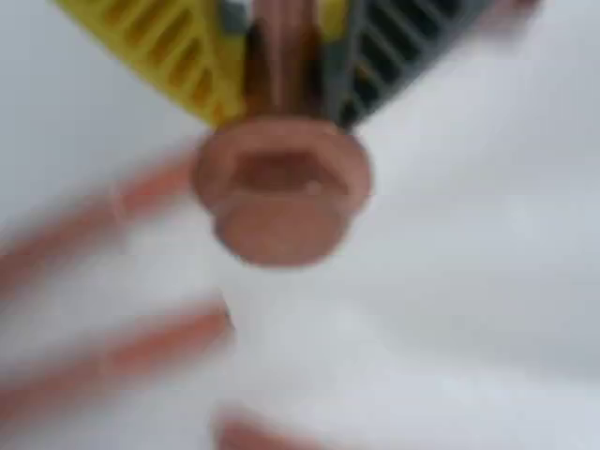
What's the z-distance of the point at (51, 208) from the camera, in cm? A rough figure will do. 21 cm
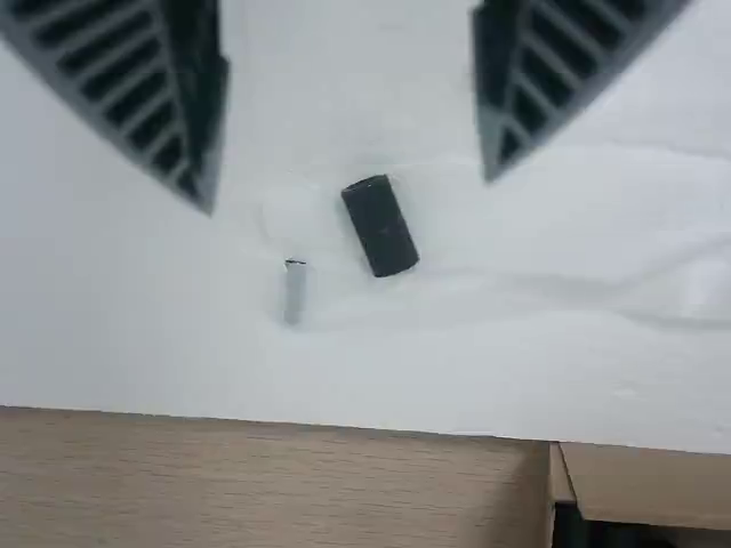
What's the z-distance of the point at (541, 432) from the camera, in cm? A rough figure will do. 31 cm
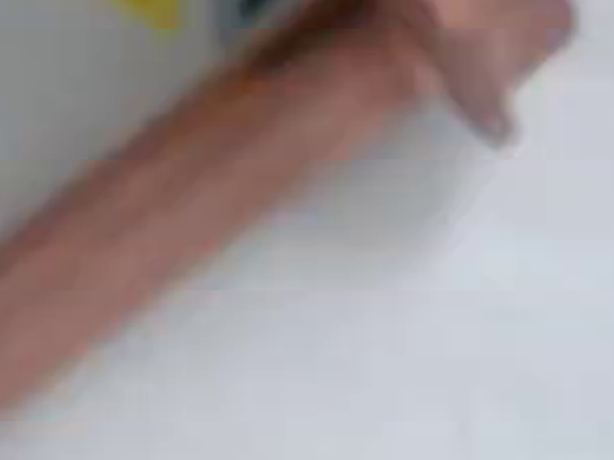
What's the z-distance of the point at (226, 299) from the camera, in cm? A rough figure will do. 16 cm
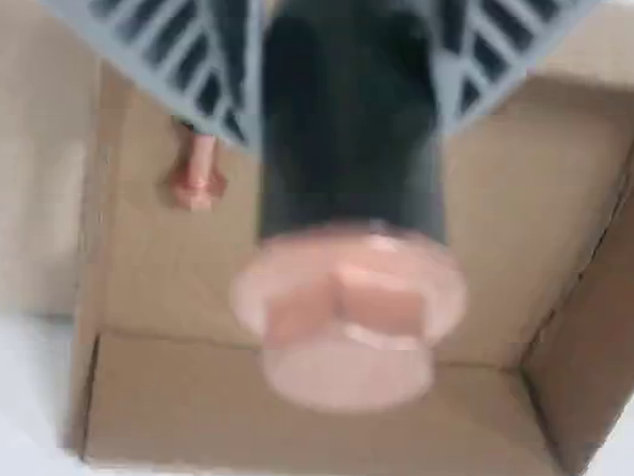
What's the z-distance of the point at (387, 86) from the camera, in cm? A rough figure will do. 11 cm
